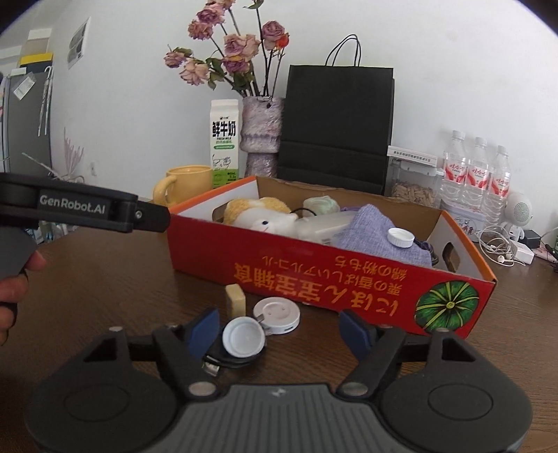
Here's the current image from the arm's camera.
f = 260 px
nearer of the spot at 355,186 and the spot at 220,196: the spot at 220,196
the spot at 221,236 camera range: 23.2 centimetres
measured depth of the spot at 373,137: 47.7 centimetres
